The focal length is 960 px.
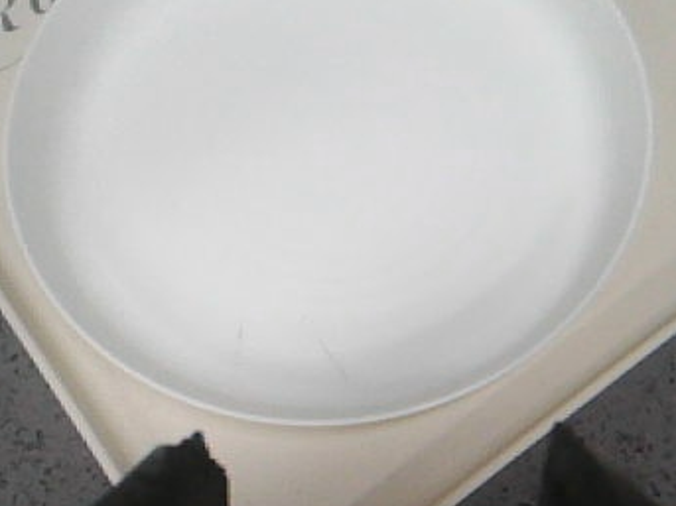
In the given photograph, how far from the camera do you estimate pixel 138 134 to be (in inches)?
11.96

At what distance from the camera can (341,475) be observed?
0.837 feet

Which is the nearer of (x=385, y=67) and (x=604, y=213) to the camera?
(x=604, y=213)

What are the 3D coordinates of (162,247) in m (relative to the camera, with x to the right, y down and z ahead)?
(-0.051, -0.002, 0.287)

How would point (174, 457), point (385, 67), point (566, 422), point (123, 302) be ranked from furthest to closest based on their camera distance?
1. point (385, 67)
2. point (123, 302)
3. point (566, 422)
4. point (174, 457)

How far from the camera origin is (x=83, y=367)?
272 mm

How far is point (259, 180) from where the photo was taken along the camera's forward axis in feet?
0.96

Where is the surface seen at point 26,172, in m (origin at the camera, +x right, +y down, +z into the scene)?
(-0.089, -0.023, 0.283)

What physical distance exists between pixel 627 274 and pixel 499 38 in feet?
0.29

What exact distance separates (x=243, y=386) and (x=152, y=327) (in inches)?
1.27

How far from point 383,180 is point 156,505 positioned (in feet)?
0.65

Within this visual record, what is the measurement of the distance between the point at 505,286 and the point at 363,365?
0.152 ft

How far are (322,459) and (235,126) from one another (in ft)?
0.35

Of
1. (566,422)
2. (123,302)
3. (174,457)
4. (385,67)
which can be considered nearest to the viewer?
(174,457)

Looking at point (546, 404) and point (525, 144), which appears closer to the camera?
point (546, 404)

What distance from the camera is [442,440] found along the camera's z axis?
0.842 feet

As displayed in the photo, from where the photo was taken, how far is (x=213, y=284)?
280 mm

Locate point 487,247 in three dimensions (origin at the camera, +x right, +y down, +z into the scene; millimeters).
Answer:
(43, -2, 278)

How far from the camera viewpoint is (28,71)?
29.4 centimetres

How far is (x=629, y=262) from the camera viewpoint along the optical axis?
27.3 cm

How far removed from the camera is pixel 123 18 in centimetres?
31.4

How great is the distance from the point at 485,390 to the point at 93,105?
0.15m

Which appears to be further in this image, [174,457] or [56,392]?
[56,392]
